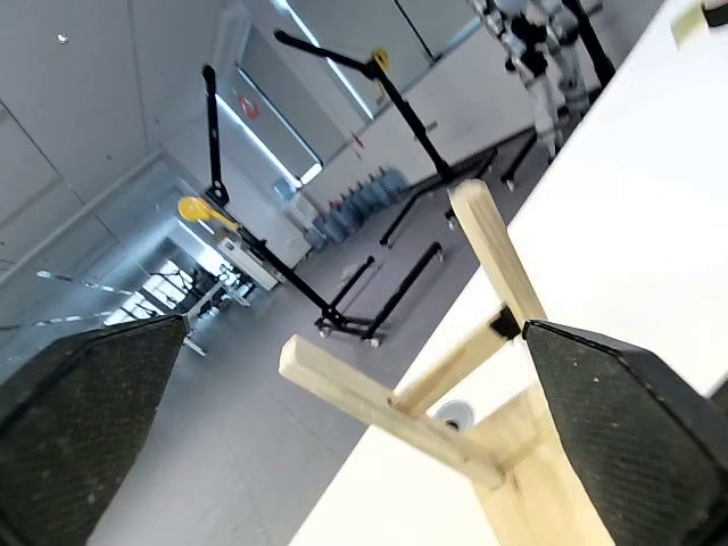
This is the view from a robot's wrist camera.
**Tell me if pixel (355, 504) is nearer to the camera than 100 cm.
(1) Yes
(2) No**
1

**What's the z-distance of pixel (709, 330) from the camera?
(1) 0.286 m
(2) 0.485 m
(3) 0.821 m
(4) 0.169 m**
1

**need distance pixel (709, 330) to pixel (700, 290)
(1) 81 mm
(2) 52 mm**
2

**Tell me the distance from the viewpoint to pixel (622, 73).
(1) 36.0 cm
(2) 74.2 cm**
2

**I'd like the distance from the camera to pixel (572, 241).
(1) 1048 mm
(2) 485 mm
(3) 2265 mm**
2

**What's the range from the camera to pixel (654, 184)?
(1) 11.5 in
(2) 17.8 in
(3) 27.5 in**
2

